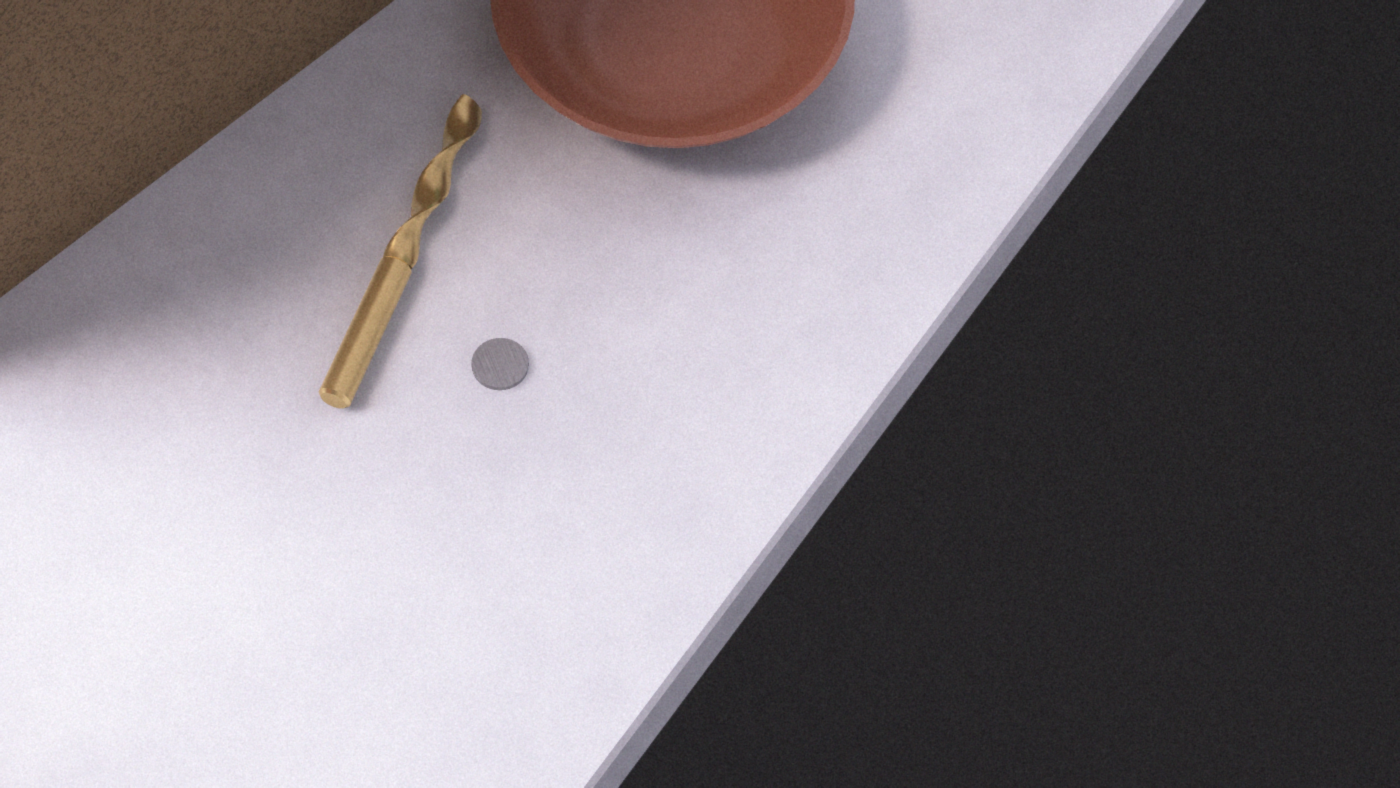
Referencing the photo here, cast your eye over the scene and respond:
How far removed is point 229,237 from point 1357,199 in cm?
119.1

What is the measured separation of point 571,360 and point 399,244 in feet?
0.223

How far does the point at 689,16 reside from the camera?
1.252 meters

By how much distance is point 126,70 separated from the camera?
3.817ft

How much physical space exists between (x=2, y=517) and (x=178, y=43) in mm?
159

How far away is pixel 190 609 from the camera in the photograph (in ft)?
3.773

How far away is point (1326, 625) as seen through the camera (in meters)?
2.131

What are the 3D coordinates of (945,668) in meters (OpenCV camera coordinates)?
(0.139, 0.156, 2.114)

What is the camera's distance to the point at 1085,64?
4.103ft

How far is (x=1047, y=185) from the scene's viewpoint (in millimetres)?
1233

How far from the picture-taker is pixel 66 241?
1208mm

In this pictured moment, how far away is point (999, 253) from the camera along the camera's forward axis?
4.017ft

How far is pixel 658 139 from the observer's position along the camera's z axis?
1201 mm

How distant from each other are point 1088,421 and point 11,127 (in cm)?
114.6

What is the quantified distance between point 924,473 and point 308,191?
3.255 ft

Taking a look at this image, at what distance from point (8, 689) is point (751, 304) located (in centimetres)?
26.6

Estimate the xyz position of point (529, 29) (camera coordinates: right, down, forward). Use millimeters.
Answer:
(-57, -121, 1237)

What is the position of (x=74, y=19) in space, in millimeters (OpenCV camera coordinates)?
(-188, -113, 1122)
